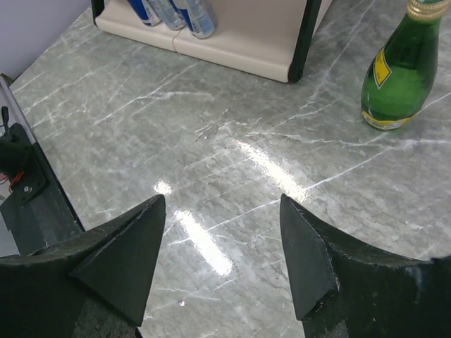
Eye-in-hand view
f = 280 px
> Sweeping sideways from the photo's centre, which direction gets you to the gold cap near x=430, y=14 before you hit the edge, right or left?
Right
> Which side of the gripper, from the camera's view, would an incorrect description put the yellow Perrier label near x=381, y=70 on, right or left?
Left
